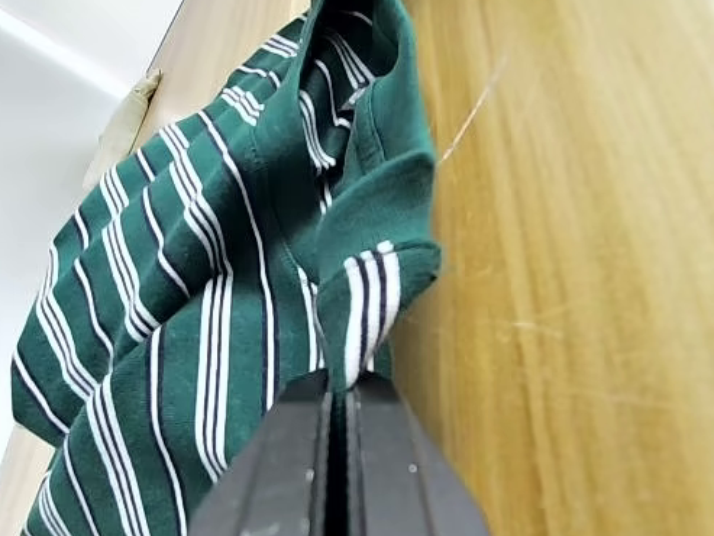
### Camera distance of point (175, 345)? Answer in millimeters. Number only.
135

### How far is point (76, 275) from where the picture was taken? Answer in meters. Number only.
0.181

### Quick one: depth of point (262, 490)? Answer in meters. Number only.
0.059

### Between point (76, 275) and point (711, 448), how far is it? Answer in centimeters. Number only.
21.1

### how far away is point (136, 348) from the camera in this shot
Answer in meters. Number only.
0.140

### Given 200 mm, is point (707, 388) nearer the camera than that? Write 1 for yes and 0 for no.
1

